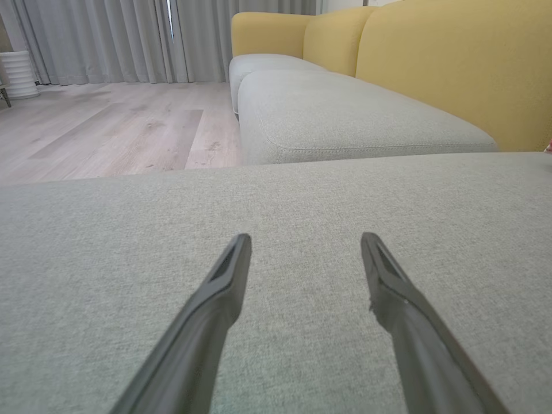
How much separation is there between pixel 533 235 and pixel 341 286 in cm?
16.6

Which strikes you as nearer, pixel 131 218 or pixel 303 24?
pixel 131 218

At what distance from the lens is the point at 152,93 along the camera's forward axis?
267.6 cm

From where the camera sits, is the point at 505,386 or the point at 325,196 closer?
the point at 505,386

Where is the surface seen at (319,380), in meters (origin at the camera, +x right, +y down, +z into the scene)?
(0.019, 0.076, 0.118)

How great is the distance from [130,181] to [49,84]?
3.816 meters

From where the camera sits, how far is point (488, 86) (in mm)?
655

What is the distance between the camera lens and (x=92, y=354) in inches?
5.24

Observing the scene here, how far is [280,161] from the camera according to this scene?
0.528m

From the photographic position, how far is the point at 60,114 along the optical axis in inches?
81.22

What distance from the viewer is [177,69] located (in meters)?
3.243

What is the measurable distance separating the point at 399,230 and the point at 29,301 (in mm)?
237

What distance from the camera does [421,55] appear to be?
0.919 m

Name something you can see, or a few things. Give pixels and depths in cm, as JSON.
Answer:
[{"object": "wooden floor", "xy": [80, 127], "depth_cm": 178.0}, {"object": "yellow backrest", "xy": [482, 69], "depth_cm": 66.9}, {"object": "cushion", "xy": [108, 241], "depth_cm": 20.7}]

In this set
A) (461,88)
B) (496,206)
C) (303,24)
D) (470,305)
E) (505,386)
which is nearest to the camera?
(505,386)

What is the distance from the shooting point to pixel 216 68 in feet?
10.781

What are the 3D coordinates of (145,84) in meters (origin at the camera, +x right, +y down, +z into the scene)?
(-1.356, -1.280, 3.104)

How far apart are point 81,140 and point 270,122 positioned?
4.526 ft
